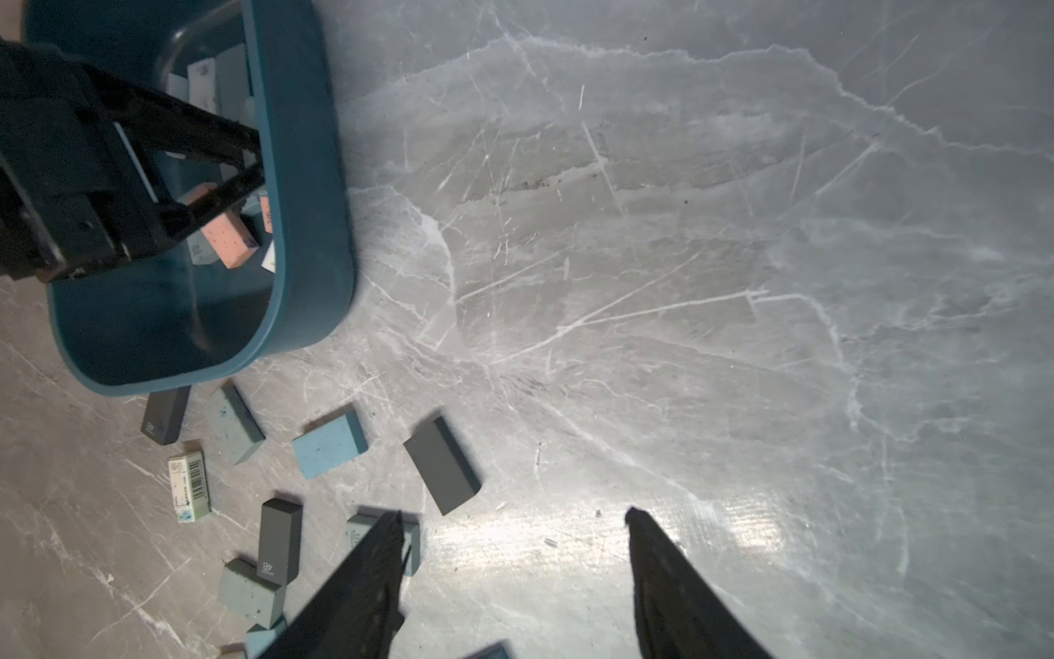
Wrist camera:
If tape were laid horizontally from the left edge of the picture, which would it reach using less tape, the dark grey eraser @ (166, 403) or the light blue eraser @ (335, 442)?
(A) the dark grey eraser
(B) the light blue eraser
A
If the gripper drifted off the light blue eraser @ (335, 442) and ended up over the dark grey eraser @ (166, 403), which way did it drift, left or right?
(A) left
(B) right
A
